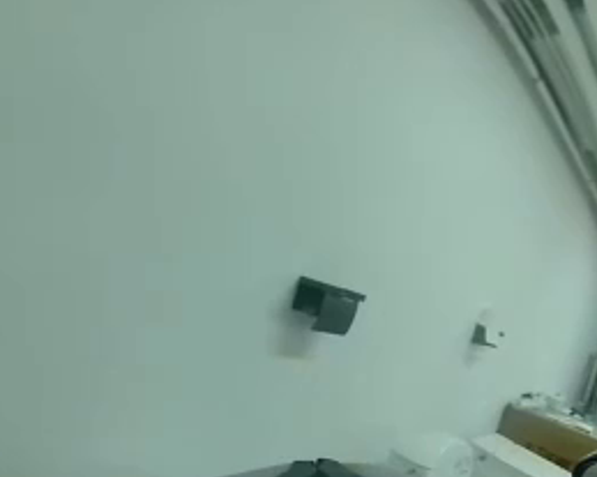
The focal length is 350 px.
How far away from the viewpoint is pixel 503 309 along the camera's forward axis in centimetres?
171.9

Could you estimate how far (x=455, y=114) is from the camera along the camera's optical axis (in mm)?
1302

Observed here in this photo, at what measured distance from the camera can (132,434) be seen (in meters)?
0.70

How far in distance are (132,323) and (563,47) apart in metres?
2.15

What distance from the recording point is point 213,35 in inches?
30.04

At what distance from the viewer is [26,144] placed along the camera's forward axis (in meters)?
0.57

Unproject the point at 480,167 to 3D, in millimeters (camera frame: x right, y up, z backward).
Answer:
(796, 332, -1439)

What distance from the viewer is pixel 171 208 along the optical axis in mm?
746

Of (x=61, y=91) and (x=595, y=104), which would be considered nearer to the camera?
(x=61, y=91)

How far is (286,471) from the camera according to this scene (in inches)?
3.77

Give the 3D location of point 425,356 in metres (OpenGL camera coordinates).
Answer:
(0.526, -0.477, -1.329)

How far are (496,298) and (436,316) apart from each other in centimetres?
56.0

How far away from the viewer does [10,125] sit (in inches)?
21.65

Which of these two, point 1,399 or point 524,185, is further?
point 524,185

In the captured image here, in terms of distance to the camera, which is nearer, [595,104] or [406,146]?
[406,146]

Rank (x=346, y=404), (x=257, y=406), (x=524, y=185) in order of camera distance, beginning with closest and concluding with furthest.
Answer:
1. (x=257, y=406)
2. (x=346, y=404)
3. (x=524, y=185)

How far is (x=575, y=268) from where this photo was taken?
249.6cm

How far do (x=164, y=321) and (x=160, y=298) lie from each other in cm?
5.6

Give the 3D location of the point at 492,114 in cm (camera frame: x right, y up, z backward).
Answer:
(88.0, 59.5, -147.0)

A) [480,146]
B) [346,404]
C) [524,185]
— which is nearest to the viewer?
[346,404]

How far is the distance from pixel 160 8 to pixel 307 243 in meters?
0.67

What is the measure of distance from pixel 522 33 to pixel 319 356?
5.951ft

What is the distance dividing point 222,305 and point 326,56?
73.4 centimetres
